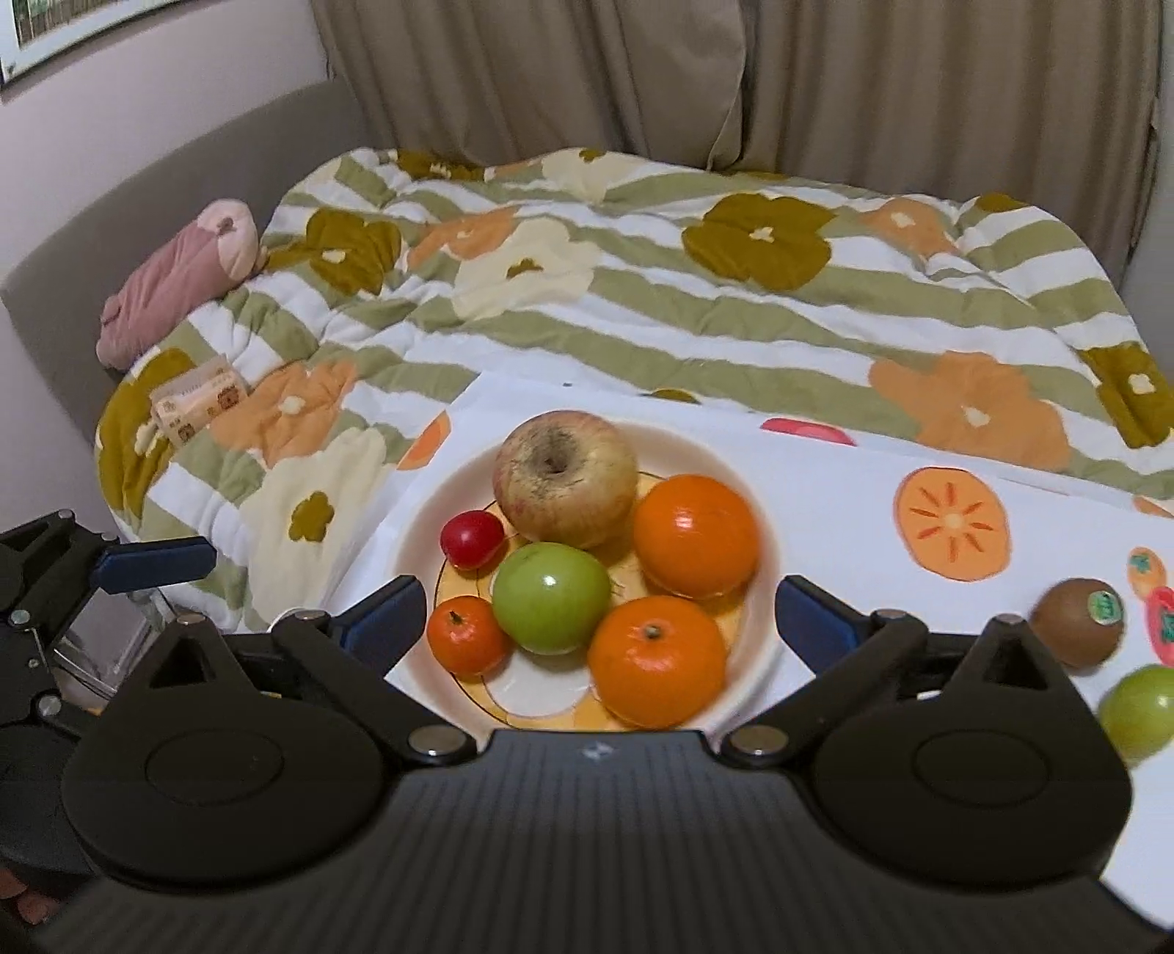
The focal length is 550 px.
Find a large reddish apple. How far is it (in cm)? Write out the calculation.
Pixel: (566, 476)
Edge pixels: (494, 465), (636, 489)
Size in the image = sqrt((636 - 494)**2 + (489 - 465)**2) = 144 px
Real size ~ 7.1 cm
Distance = focal length * real size / size in the image = 550 * 7.1 / 144 = 27.1 cm
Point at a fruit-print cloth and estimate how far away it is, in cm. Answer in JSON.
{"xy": [843, 498], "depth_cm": 30.3}
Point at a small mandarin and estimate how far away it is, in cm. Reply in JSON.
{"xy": [465, 635], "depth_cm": 23.7}
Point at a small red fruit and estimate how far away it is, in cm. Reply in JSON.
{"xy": [471, 539], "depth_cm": 28.0}
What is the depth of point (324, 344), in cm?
83.8
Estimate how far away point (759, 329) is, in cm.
71.6
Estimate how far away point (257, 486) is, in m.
0.63
